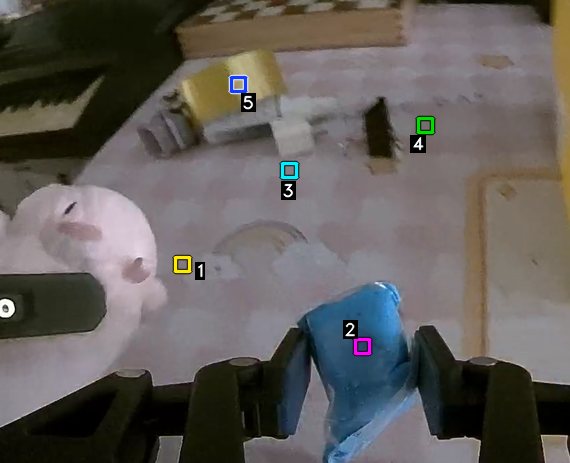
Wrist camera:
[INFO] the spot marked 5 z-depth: 0.403 meters
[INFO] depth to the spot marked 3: 0.392 meters
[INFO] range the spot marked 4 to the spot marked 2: 0.311 meters
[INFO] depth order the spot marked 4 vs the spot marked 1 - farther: The spot marked 4
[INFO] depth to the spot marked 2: 0.123 meters
